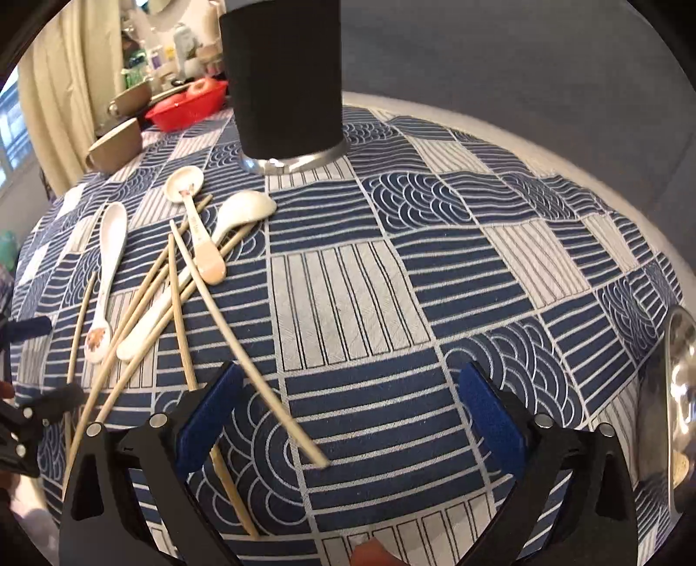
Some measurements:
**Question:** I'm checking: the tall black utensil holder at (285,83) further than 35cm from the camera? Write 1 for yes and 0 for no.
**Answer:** 0

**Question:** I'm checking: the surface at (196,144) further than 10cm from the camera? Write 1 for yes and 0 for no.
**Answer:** 1

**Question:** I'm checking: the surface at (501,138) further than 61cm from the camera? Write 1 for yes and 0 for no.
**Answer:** 0

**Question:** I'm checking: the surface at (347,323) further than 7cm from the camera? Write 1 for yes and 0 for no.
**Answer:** 1

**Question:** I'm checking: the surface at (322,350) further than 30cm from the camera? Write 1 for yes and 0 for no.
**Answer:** 0

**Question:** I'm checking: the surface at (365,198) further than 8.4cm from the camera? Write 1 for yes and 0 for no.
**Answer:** 1

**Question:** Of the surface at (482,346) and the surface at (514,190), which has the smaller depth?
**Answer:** surface at (482,346)

